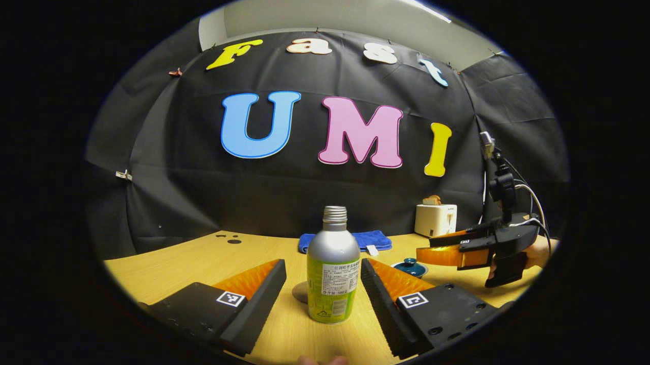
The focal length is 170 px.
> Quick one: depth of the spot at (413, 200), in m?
0.659 meters
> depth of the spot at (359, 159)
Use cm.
60.0 centimeters
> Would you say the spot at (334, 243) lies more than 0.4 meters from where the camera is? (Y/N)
N
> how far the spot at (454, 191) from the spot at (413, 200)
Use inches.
10.5 inches
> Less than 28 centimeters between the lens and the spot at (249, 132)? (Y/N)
N
